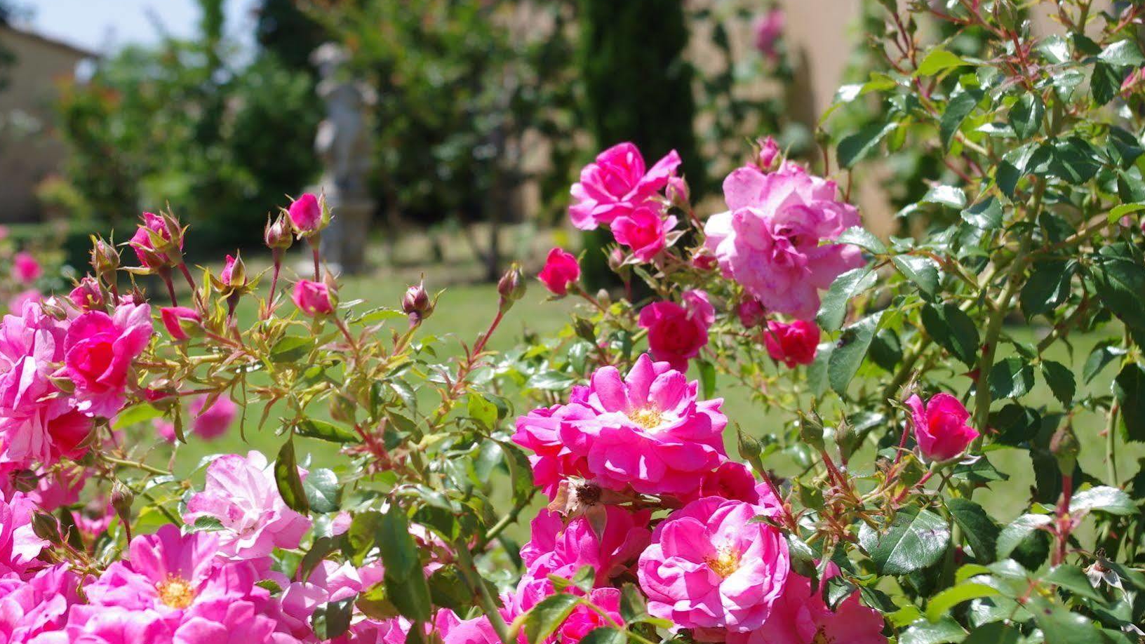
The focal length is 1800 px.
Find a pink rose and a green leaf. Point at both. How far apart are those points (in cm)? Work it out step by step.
Pink rose: at (782, 237), depth ≈ 73.7 cm
Green leaf: at (403, 567), depth ≈ 67.7 cm
Difference across the image ≈ 19.7 cm
Depth difference = 73.7 - 67.7 = 6.0 cm
Total distance = √(difference across the image² + depth difference²) = √(19.7² + 6.0²) = 20.6 cm
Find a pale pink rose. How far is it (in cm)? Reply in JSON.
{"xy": [643, 431], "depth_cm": 69.8}
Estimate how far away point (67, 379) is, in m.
0.697
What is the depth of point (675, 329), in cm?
75.2
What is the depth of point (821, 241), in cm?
74.1
